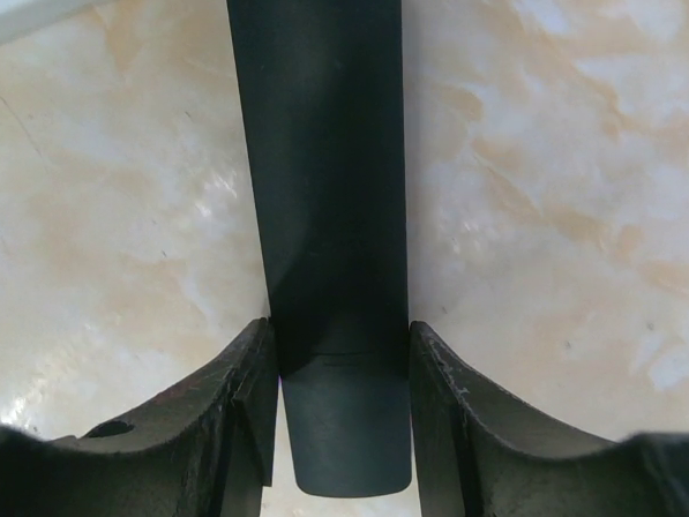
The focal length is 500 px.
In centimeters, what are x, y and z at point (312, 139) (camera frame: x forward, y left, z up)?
(11.3, 0.7, 2.7)

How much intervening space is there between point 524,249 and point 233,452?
0.329ft

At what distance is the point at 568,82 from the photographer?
0.13 m

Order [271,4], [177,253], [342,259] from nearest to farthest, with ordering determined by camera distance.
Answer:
[271,4] → [342,259] → [177,253]

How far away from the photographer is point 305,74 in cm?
10.7

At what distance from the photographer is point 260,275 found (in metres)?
0.15

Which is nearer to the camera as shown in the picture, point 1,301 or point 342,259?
point 342,259

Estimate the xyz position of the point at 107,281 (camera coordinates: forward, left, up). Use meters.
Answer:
(0.149, 0.070, -0.007)

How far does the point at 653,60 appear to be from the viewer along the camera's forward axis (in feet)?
0.41

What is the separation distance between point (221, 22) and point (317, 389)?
10.0cm

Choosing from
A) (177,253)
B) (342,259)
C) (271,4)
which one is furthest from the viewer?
(177,253)

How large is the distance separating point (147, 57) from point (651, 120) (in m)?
0.13

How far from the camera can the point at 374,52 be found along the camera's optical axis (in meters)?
0.11

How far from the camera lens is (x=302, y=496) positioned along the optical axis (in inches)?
7.05

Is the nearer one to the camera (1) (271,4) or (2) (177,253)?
(1) (271,4)

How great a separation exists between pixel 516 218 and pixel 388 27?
0.211 ft

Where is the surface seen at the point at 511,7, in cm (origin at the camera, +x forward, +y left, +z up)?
(12.1, -4.1, 6.2)

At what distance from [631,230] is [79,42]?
0.16 m

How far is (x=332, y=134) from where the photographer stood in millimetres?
112

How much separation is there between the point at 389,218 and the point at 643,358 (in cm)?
10.1

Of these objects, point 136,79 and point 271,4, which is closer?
point 271,4

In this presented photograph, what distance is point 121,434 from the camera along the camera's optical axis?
0.226ft

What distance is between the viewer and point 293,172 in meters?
0.12
